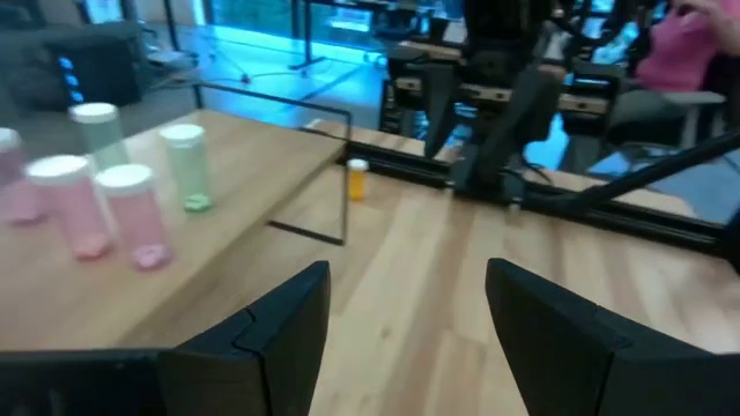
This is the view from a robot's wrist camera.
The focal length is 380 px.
If detections are sorted by top-left-origin y in ascending order, which comes first, the pink medicine bottle at (21, 207) or the pale green medicine bottle at (183, 136)?
A) the pale green medicine bottle B) the pink medicine bottle
Answer:
A)
To nest the white cap at (54, 171) onto the pale green medicine bottle at (183, 136), which horizontal direction must the white cap at (54, 171) move as the camera sees it: right or left?
A) right B) left
Answer:
A)
If you packed items into a bag while scanning the picture left to right, would the pale green medicine bottle at (183, 136) go in after the pink medicine bottle at (21, 207)?
A) yes B) no
Answer:
A)
Seen from the wrist camera, if the arm fetches the pink medicine bottle at (21, 207) and brings it back to the gripper's starting point, is the trip out a move to the left?
A) no B) yes
Answer:
B)
If the image is revealed gradually from the bottom up, which of the pale green medicine bottle at (183, 136) or the pink medicine bottle at (21, 207) appears first?
A) the pink medicine bottle B) the pale green medicine bottle
Answer:
A)
